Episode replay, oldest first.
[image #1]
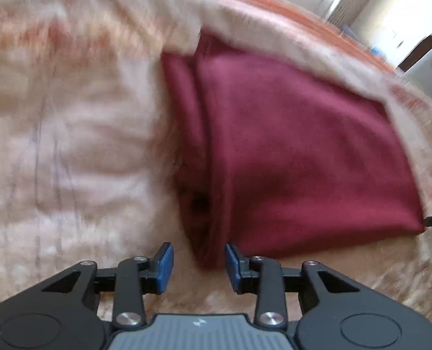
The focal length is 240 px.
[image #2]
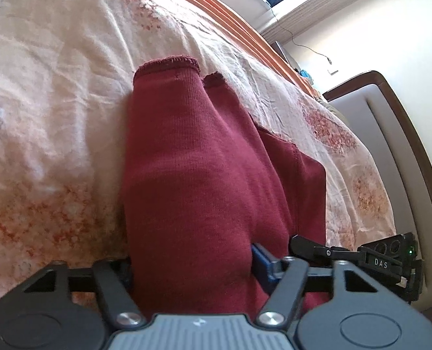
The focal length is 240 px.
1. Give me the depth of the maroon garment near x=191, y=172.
0.110 metres.
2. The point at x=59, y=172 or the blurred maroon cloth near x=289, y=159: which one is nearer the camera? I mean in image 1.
The point at x=59, y=172.
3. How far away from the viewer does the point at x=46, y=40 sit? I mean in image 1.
0.173 metres.
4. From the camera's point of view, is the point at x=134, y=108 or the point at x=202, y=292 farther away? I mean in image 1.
The point at x=134, y=108.
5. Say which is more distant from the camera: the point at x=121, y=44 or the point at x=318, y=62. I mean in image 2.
The point at x=318, y=62.
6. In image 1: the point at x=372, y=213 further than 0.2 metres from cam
Yes.
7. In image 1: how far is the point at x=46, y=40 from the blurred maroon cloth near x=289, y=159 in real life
0.277 metres.
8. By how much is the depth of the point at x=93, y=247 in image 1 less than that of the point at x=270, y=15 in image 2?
1.804 metres.
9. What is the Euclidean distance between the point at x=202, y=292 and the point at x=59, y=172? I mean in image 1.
0.131 metres.
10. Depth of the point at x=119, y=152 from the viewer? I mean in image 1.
0.171 metres.
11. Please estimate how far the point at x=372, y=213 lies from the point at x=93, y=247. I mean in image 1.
0.295 metres.
